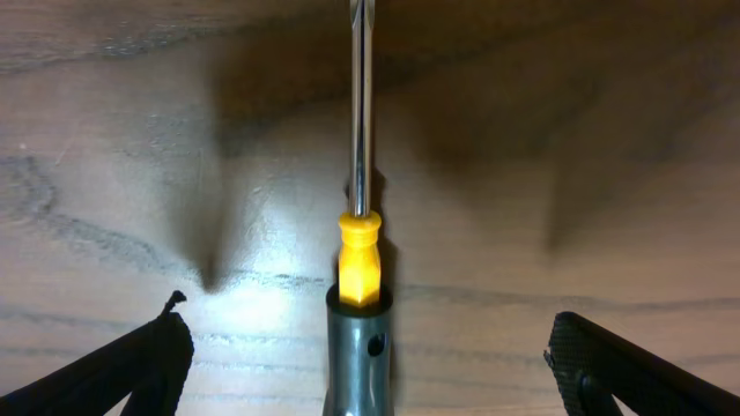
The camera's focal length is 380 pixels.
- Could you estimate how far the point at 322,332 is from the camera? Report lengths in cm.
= 11.7
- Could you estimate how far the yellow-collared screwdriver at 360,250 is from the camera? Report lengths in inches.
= 3.6
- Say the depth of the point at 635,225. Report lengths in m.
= 0.109
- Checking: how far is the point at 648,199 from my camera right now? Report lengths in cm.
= 10.5
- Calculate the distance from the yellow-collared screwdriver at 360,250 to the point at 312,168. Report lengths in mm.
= 24
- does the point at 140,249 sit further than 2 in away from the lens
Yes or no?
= yes
